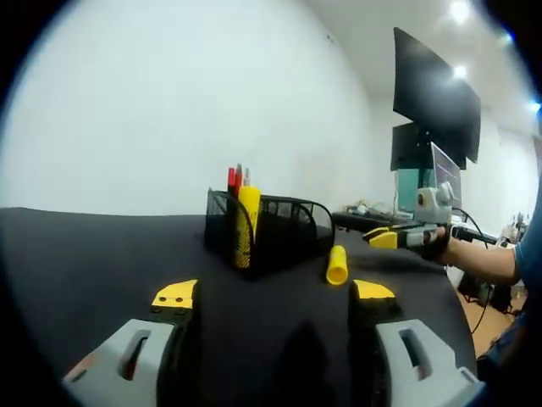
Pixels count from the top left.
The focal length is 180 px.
Prompt: Report the depth value at the point at column 277, row 186. Use meters.
Response: around 0.824 metres

Prompt: What depth would a depth sensor at the camera report for the point at column 328, row 140, in meters?
Response: around 1.086 metres

Prompt: So is the point at column 262, row 58 further from the camera than 0.28 metres, would you say? (yes/no)
Response: yes

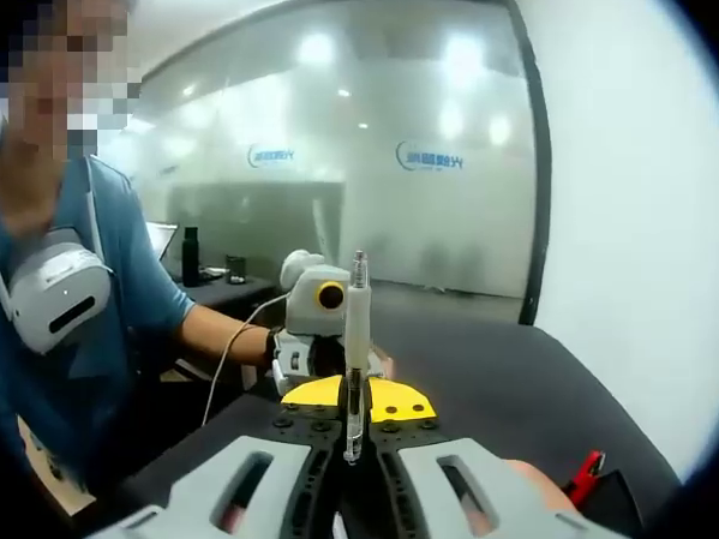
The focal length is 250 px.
Prompt: Report the depth value at the point at column 426, row 275. Use meters.
Response: around 0.904 metres

Prompt: What depth would a depth sensor at the camera report for the point at column 263, row 348, in meters?
Response: around 0.324 metres

Prompt: So is the point at column 286, row 55 further from the camera than 0.46 metres, would you say? (yes/no)
Response: yes

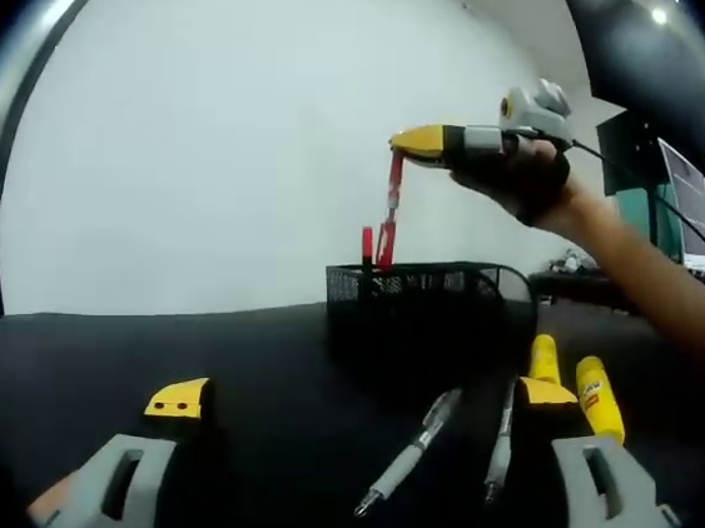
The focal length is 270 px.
Prompt: Report the depth value at the point at column 341, row 274. Use meters.
Response: around 0.254 metres

Prompt: What depth would a depth sensor at the camera report for the point at column 288, row 362, in meters?
Response: around 0.264 metres

Prompt: So is the point at column 226, row 335 further from the camera than 0.4 metres, would you say? (yes/no)
Response: no

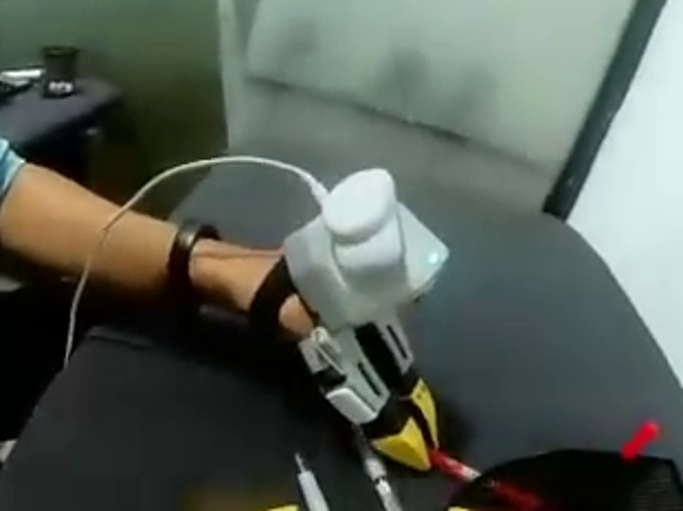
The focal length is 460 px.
Prompt: Report the depth value at the point at column 495, row 297. Use meters.
Response: around 0.563 metres

Prompt: What depth would a depth sensor at the camera report for the point at column 550, row 139, in meters?
Response: around 0.951 metres

Prompt: So is the point at column 396, row 498 further from the camera than 0.12 metres, would you say? (yes/no)
Response: yes

